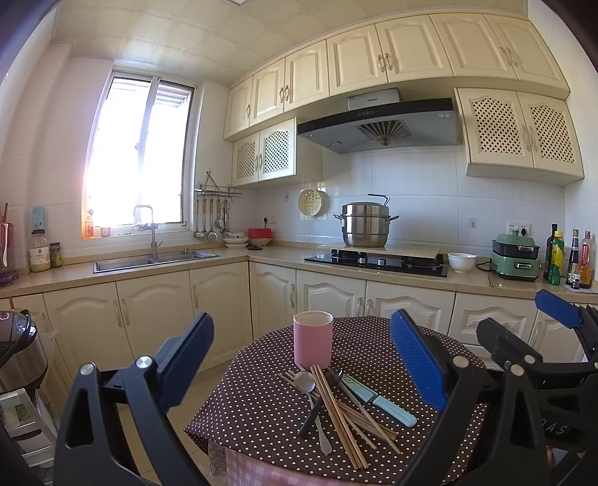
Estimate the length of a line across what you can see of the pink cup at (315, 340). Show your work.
Real size: about 7.9 cm
Edge pixels: (293, 340), (332, 340)
Size in pixels = 332 - 293 = 39 px
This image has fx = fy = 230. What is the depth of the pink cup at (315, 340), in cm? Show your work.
Depth = focal length * real size / size in pixels = 230 * 7.9 / 39 = 46.6 cm
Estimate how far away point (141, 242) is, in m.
1.391
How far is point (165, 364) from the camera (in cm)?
7.2
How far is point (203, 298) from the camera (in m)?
1.255
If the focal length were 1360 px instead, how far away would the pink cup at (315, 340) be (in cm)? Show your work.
Depth = focal length * real size / size in pixels = 1360 * 7.9 / 39 = 275.5 cm
